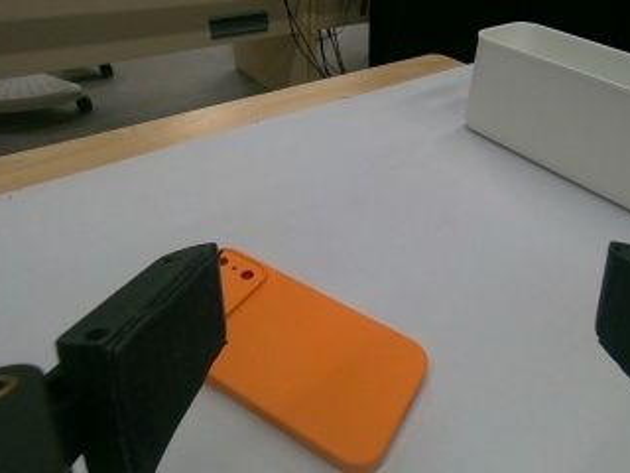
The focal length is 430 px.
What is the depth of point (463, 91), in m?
0.532
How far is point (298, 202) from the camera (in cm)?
33.5
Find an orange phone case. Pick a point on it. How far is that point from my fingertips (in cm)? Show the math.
Where the fingertips would meet: pixel (403, 264), depth ≈ 11.4 cm
Orange phone case: pixel (317, 367), depth ≈ 21.6 cm
Ahead = object depth - fingertip depth = 21.6 - 11.4 = 10.2 cm
Right of the fingertips ≈ -3.4 cm
Down from the fingertips ≈ 5.9 cm
Distance = √(ahead² + right² + down²) = √(10.2² + (-3.4)² + 5.9²) = 12.3 cm
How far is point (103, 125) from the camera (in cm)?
155.3
